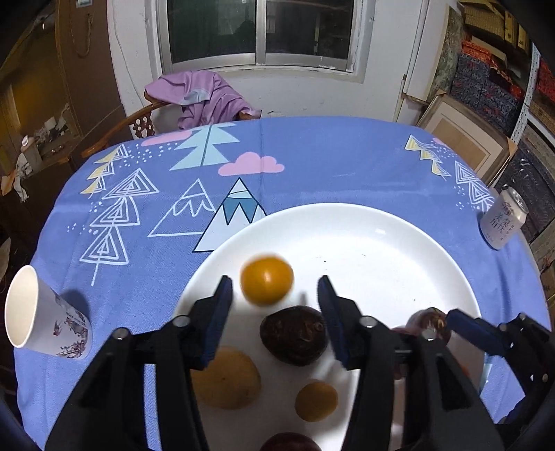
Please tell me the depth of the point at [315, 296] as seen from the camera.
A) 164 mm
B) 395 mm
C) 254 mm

A

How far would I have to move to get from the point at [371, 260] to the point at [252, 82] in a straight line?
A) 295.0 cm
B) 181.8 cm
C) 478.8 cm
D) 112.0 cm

D

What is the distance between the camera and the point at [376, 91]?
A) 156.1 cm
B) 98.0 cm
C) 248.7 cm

B

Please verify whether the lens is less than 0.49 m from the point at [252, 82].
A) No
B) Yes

A

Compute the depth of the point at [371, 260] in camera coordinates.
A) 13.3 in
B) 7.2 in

B

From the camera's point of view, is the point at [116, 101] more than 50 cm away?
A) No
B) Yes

B

